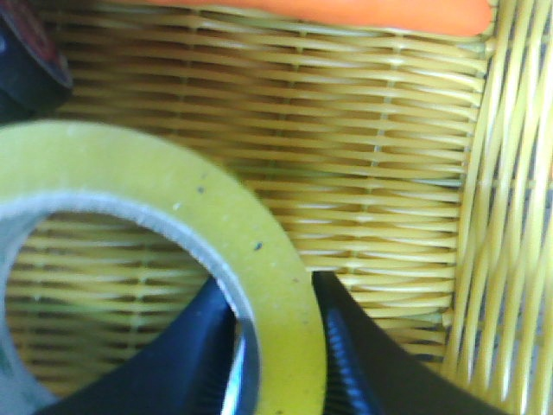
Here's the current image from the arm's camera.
Roughly how much farther back than the spot at (356, 345) is the spot at (174, 268)? (in metres)
0.065
what is distance of the spot at (375, 316) to the camera
(in metres)
0.149
I'm wondering how far the spot at (375, 316) is from the spot at (174, 268). (in metres)
0.071
How far are the spot at (295, 29) and the spot at (356, 345) from each other? (in metres)
0.102
I want to know how far the spot at (399, 319) is from the camera. (in metres)
0.151
